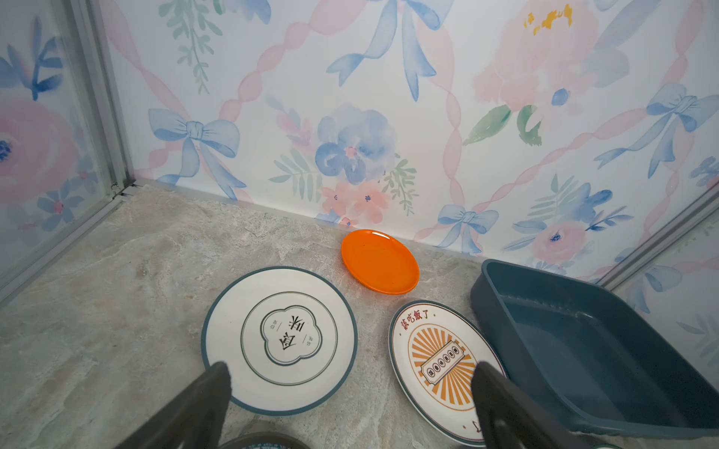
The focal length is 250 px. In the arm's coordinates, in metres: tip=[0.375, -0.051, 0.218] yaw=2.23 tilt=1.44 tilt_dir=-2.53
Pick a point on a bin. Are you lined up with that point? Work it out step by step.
Bin: pixel (484, 299)
Spot straight below the gripper: below the picture
Gap right in the picture ≈ 0.279 m
Gap up in the picture ≈ 0.231 m
Picture right, in the arm's axes = (cos(yaw), sin(yaw)) = (cos(2.23), sin(2.23)) = (-0.612, 0.790)
Picture up, in the arm's axes = (-sin(yaw), cos(yaw)) = (-0.790, -0.612)
Move = gap right * picture right + gap up * picture up = 0.279 * (-0.612, 0.790) + 0.231 * (-0.790, -0.612) = (-0.353, 0.079) m
New position = tip + move = (0.375, -0.051) + (-0.353, 0.079) = (0.022, 0.028) m
Distance to move = sqrt((-0.353)^2 + 0.079^2) = 0.362 m
Lined up (within 0.02 m)? 0.362 >= 0.02, so no
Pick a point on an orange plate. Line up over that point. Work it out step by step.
Orange plate: pixel (379, 260)
Spot straight below the gripper: below the picture
Gap right in the picture ≈ 0.112 m
Gap up in the picture ≈ 0.306 m
Picture right, in the arm's axes = (cos(yaw), sin(yaw)) = (cos(2.23), sin(2.23)) = (-0.612, 0.790)
Picture up, in the arm's axes = (-sin(yaw), cos(yaw)) = (-0.790, -0.612)
Move = gap right * picture right + gap up * picture up = 0.112 * (-0.612, 0.790) + 0.306 * (-0.790, -0.612) = (-0.310, -0.099) m
New position = tip + move = (0.375, -0.051) + (-0.310, -0.099) = (0.065, -0.150) m
Distance to move = sqrt((-0.310)^2 + (-0.099)^2) = 0.325 m
Lined up before the move (within 0.02 m)? 0.325 >= 0.02, so no
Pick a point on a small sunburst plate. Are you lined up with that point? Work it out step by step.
Small sunburst plate: pixel (436, 369)
Spot straight below the gripper: below the picture
Gap right in the picture ≈ 0.181 m
Gap up in the picture ≈ 0.129 m
Picture right, in the arm's axes = (cos(yaw), sin(yaw)) = (cos(2.23), sin(2.23)) = (-0.612, 0.790)
Picture up, in the arm's axes = (-sin(yaw), cos(yaw)) = (-0.790, -0.612)
Move = gap right * picture right + gap up * picture up = 0.181 * (-0.612, 0.790) + 0.129 * (-0.790, -0.612) = (-0.213, 0.064) m
New position = tip + move = (0.375, -0.051) + (-0.213, 0.064) = (0.162, 0.013) m
Distance to move = sqrt((-0.213)^2 + 0.064^2) = 0.222 m
Lined up (within 0.02 m)? 0.222 >= 0.02, so no
